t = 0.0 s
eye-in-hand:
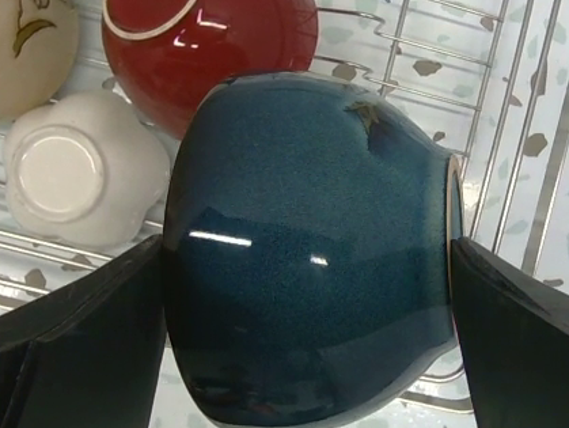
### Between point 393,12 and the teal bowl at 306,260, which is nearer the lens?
teal bowl at 306,260

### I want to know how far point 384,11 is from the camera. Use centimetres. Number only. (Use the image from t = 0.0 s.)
35.2

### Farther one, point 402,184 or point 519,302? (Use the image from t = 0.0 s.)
point 402,184

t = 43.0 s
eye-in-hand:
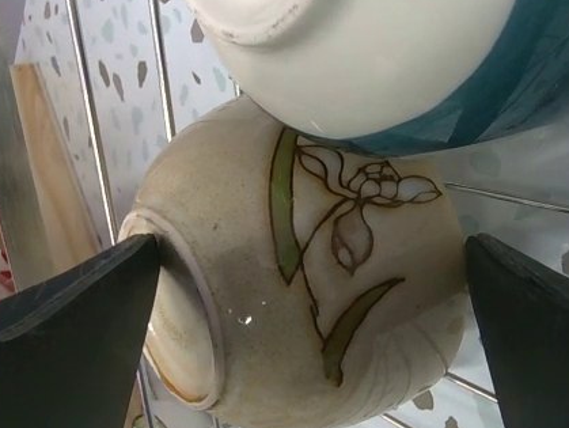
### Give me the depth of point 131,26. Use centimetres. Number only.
32.4

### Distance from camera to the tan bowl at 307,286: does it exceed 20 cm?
no

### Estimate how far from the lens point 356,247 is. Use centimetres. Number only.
13.1

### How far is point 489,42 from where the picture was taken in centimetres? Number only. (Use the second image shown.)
7.2

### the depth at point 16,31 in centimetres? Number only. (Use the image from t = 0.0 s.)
28.7

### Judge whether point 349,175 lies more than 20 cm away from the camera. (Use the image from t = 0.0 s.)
no

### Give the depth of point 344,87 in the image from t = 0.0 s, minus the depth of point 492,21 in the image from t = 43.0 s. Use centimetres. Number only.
7.6

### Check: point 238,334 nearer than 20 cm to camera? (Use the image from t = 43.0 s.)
yes

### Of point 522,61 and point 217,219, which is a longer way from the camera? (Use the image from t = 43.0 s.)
point 217,219

